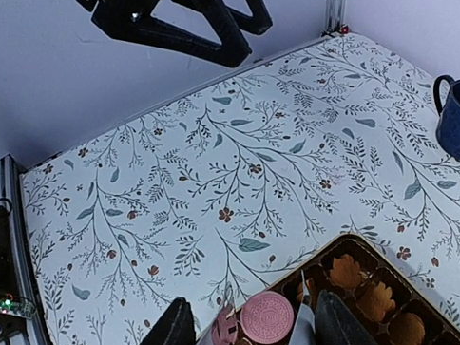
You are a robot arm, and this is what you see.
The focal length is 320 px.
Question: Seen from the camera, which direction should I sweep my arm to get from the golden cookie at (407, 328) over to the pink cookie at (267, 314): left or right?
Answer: Left.

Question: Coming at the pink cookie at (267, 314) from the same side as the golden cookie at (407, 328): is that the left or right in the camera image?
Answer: Right.

